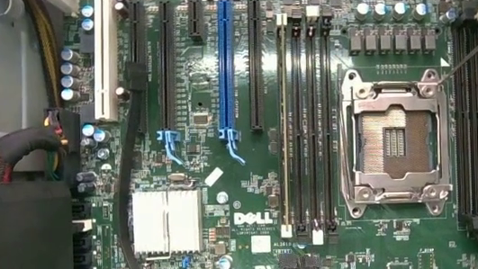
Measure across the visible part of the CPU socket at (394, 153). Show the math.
Real span: about 8.5 cm
Opposite edges: (392, 81), (396, 204)
Span in the image = sqrt((396 - 392)^2 + (204 - 81)^2) = 123 px
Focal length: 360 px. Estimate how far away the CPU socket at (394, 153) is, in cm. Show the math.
Distance = focal length * real span / span in the image = 360 * 8.5 / 123 = 24.9 cm
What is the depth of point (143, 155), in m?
0.248
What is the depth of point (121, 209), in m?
0.242
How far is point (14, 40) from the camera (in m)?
0.213
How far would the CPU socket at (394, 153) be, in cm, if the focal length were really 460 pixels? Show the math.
Distance = focal length * real span / span in the image = 460 * 8.5 / 123 = 31.8 cm
